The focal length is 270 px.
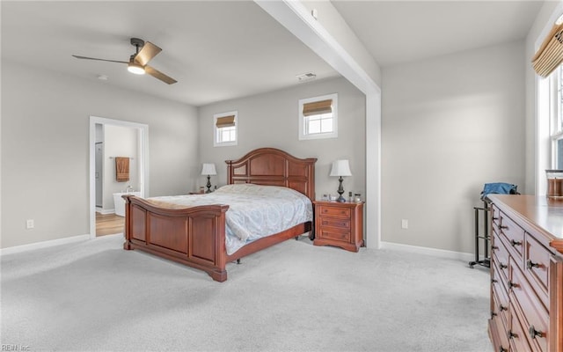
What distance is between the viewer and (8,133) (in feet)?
12.8

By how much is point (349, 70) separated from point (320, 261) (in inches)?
91.7

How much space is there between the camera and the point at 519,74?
326 centimetres

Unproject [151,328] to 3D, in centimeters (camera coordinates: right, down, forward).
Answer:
(-94, 111, 199)

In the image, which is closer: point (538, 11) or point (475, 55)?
point (538, 11)

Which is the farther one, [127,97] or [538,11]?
[127,97]

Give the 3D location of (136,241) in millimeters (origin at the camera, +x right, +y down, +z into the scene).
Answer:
(-2051, 929, 3871)

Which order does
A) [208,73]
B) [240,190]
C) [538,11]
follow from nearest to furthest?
[538,11] < [208,73] < [240,190]

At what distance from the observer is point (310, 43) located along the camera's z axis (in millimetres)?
2373

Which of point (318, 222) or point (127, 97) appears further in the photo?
point (127, 97)

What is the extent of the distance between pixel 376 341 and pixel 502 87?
3363 mm

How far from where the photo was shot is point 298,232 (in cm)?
439

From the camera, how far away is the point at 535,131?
2818 millimetres

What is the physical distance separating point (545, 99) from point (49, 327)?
4.75 metres

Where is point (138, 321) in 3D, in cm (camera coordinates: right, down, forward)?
(-108, 110, 207)

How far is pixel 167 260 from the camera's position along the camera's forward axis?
3480 millimetres

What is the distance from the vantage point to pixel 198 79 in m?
4.63

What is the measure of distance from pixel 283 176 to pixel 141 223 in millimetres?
2429

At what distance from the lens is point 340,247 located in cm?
409

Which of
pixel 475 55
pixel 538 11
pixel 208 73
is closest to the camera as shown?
pixel 538 11

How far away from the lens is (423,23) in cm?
289

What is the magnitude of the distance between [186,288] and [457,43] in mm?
4155

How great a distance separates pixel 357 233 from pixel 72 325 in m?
3.32
